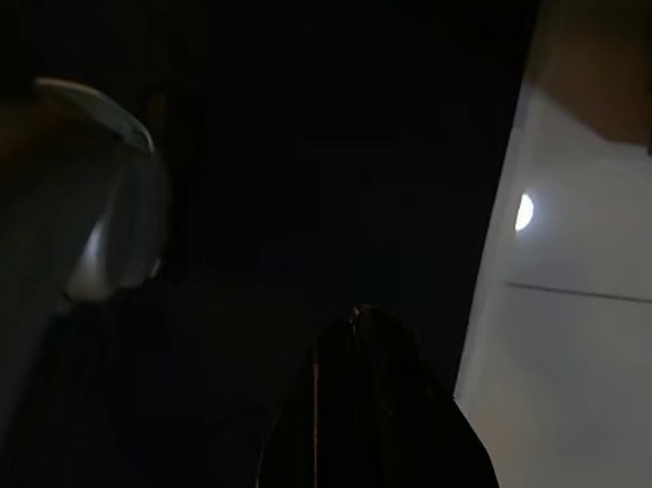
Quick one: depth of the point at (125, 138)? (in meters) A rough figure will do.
0.27 m

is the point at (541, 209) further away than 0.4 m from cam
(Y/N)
Y

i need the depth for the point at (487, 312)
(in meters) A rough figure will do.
0.67 m

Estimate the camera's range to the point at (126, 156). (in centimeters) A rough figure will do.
26 cm

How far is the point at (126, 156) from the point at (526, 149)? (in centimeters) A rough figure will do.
47 cm

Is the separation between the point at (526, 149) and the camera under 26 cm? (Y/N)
N

